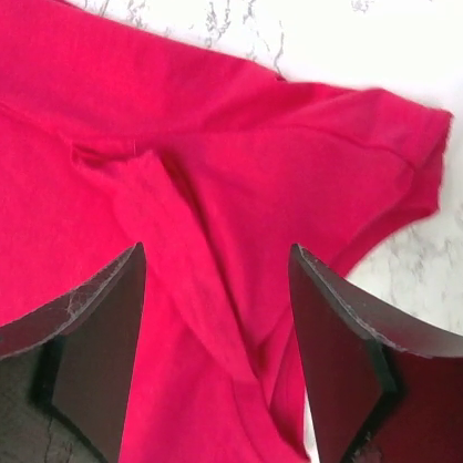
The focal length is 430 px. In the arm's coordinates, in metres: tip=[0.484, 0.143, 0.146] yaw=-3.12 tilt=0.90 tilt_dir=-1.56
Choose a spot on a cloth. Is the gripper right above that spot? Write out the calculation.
Cloth: pixel (48, 135)
Spot straight below the gripper: (215, 239)
Offset right in the image ≈ -0.108 m
Offset up in the image ≈ 0.066 m
Image right, in the arm's axes = (cos(yaw), sin(yaw)) = (cos(-3.12), sin(-3.12)) = (-1.000, -0.022)
Image up, in the arm's axes = (-sin(yaw), cos(yaw)) = (0.022, -1.000)
Move = offset right × image right + offset up × image up = -0.108 × (-1.000, -0.022) + 0.066 × (0.022, -1.000) = (0.109, -0.064) m
New position = tip + move = (0.484, 0.143) + (0.109, -0.064) = (0.593, 0.079) m
Length of the move = √(0.109² + (-0.064)²) = 0.126 m
Lined up (within 0.02 m)? 0.126 ≥ 0.02, so no
